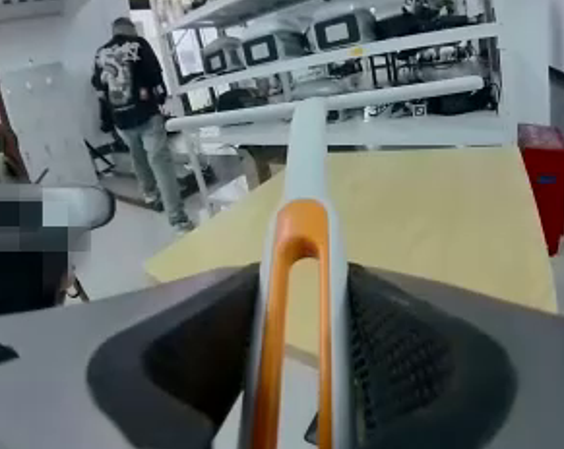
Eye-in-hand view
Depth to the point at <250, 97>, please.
1847 millimeters
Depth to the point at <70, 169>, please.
3629 millimeters
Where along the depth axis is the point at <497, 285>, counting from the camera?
294 millimeters
